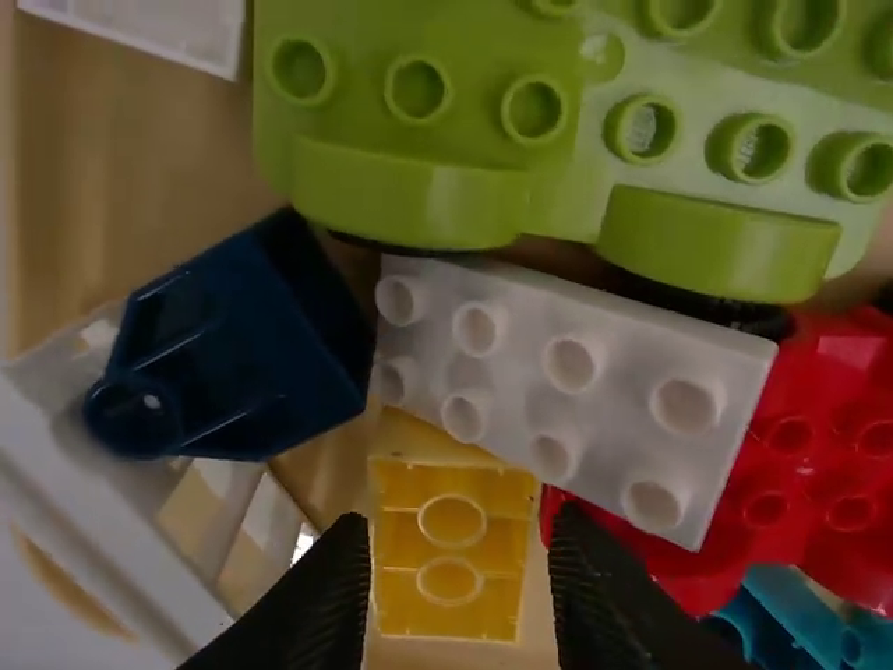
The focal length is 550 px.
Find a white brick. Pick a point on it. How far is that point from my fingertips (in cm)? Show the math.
Where the fingertips would meet: pixel (461, 538), depth ≈ 9.5 cm
White brick: pixel (558, 370), depth ≈ 8.2 cm
Ahead = object depth - fingertip depth = 8.2 - 9.5 = -1.3 cm
Right of the fingertips ≈ 1.5 cm
Down from the fingertips ≈ -3.0 cm
Total distance = sqrt(ahead^2 + right^2 + down^2) = sqrt((-1.3)^2 + 1.5^2 + (-3.0)^2) = 3.6 cm
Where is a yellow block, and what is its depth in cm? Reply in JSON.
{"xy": [451, 552], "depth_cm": 10.4}
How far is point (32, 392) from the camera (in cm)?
7.8
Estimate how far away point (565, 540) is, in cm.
8.3
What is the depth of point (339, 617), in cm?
7.2
